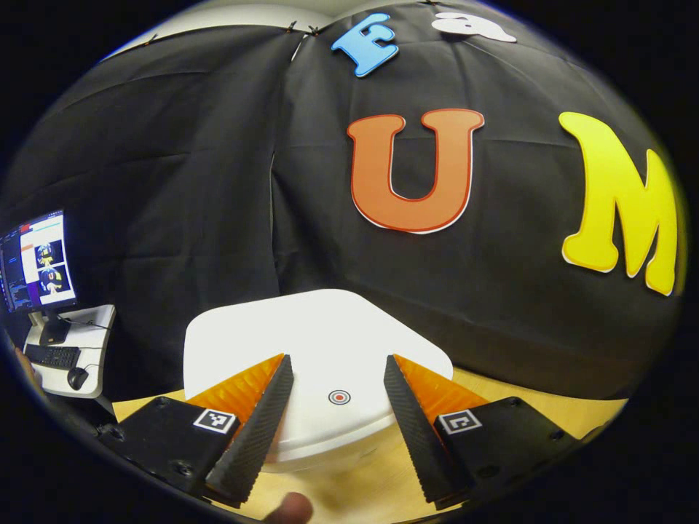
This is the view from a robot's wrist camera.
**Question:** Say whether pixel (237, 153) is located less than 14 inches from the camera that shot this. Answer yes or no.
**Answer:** No.

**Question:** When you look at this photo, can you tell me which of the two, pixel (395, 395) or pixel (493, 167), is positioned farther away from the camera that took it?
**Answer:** Of pixel (395, 395) and pixel (493, 167), the one sitting further away is pixel (493, 167).

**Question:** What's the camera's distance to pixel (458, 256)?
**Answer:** The camera is separated from pixel (458, 256) by 15.9 inches.

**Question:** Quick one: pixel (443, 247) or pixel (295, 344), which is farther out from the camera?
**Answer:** Given pixel (295, 344) and pixel (443, 247), the farther one from the lens is pixel (443, 247).

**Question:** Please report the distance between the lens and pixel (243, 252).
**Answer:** From where the picture was taken, pixel (243, 252) is about 25.0 inches away.

